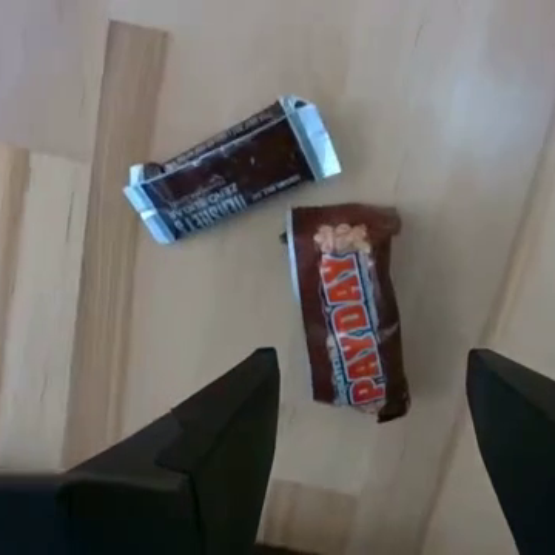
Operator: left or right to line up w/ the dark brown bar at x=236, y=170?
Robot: To bring the tool in line with the dark brown bar at x=236, y=170, nudge it left.
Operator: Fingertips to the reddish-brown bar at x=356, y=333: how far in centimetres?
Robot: Right now, the reddish-brown bar at x=356, y=333 is 6.5 cm from the gripper tips.
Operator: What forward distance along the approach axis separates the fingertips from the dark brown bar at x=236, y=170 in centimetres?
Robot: Moving straight along its axis, the tool tip reaches the level of the dark brown bar at x=236, y=170 after 8.3 cm.
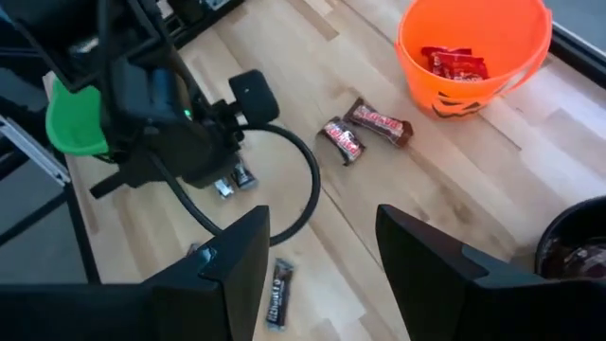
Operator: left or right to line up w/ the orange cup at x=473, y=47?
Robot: To bring the tool in line with the orange cup at x=473, y=47, nudge it right.
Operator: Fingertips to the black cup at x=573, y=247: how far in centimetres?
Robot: Right now, the black cup at x=573, y=247 is 32.7 cm from the gripper tips.
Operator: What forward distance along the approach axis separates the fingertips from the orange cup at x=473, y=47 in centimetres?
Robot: Moving straight along its axis, the tool tip reaches the level of the orange cup at x=473, y=47 after 35.9 cm.
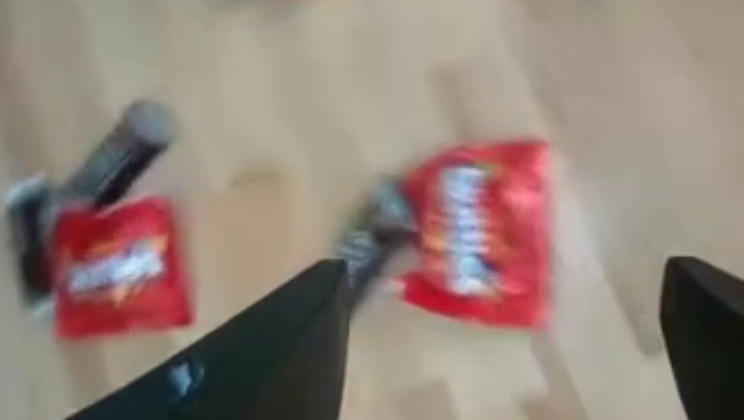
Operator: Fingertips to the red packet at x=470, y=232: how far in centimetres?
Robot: Right now, the red packet at x=470, y=232 is 21.4 cm from the gripper tips.
